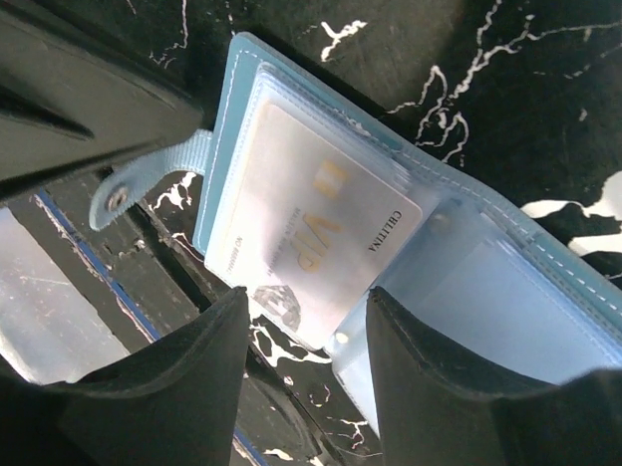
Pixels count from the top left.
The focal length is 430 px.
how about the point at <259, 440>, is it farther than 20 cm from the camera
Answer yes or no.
yes
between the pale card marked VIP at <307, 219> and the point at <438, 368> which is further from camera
The pale card marked VIP at <307, 219>, it's more distant.
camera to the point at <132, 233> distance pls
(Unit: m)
The depth is 0.238 m.
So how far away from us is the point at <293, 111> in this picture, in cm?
Estimated at 12.3 cm.
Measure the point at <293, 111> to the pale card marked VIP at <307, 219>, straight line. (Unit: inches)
~1.3 in
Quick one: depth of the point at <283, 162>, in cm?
13.3 cm or so.
